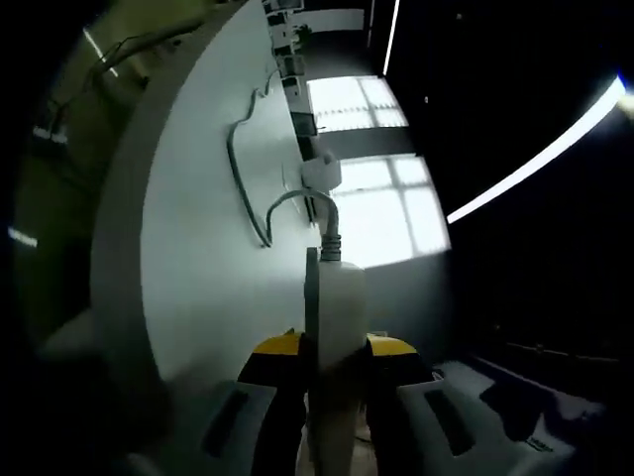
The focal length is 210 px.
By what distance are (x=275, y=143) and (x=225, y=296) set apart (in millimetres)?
482

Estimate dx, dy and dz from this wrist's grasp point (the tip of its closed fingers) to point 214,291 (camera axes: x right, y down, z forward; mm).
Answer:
(-87, -10, 14)

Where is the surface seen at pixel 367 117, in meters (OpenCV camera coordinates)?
(0.653, -2.197, 3.295)

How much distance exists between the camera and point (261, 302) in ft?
0.776

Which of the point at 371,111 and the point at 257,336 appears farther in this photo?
the point at 371,111

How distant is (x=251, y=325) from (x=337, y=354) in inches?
5.14

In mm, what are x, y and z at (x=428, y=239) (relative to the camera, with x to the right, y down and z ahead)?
(1437, 18, 2838)

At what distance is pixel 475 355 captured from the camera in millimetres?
2218

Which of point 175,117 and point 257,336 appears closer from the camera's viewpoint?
point 175,117

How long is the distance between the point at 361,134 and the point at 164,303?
3564 mm

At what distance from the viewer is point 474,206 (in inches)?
77.32

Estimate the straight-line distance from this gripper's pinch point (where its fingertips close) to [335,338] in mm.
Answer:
27

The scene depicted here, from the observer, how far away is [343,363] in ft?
0.311

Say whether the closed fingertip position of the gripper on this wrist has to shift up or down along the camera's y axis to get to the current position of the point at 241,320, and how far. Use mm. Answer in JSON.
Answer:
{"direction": "down", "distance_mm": 27}

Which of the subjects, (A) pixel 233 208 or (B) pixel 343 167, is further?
(B) pixel 343 167

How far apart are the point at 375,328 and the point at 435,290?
1049mm

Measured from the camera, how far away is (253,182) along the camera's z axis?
0.283 metres

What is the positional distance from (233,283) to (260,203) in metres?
0.166

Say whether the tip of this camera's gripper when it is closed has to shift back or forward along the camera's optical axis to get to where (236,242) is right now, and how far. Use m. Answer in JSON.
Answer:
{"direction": "forward", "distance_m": 0.075}

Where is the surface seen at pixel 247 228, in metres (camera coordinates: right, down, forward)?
(-0.102, -0.012, 0.238)

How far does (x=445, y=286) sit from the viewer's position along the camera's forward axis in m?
2.750

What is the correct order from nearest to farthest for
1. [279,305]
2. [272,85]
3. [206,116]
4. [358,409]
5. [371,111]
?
[358,409]
[206,116]
[279,305]
[272,85]
[371,111]

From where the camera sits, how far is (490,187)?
160.4cm

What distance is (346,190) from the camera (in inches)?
116.51

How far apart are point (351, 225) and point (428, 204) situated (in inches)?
49.84

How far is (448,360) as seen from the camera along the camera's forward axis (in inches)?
98.81

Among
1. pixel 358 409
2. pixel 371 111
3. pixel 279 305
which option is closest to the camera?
pixel 358 409
